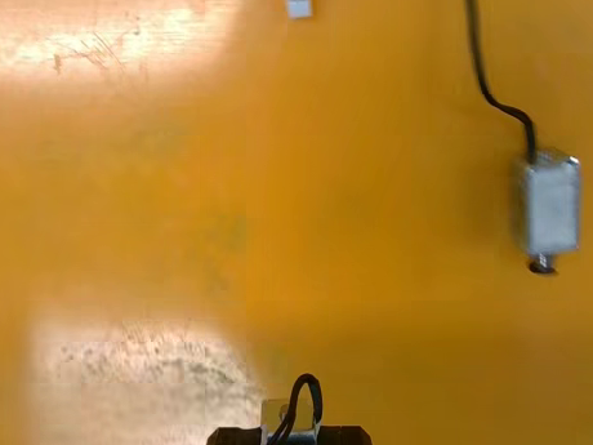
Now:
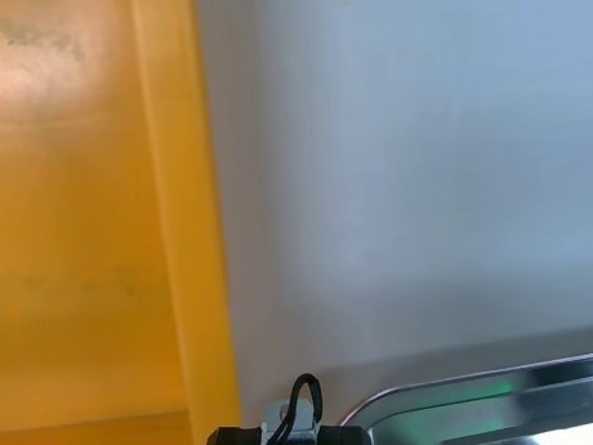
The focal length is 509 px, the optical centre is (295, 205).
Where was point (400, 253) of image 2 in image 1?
out of view
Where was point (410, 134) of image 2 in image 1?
out of view
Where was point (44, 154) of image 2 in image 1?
out of view
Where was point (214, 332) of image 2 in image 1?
out of view
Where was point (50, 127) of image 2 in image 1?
out of view
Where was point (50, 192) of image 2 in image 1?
out of view
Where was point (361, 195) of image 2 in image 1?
out of view
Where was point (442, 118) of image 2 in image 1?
out of view
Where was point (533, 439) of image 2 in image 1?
out of view
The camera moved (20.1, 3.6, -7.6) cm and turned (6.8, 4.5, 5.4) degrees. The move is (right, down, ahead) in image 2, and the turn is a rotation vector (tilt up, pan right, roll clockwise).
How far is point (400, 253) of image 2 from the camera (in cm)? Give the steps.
Same point in image 1: out of view, so can't triangulate
Estimated depth ≈ 22.9 cm
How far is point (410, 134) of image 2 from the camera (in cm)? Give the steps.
Same point in image 1: out of view, so can't triangulate
Estimated depth ≈ 21.8 cm
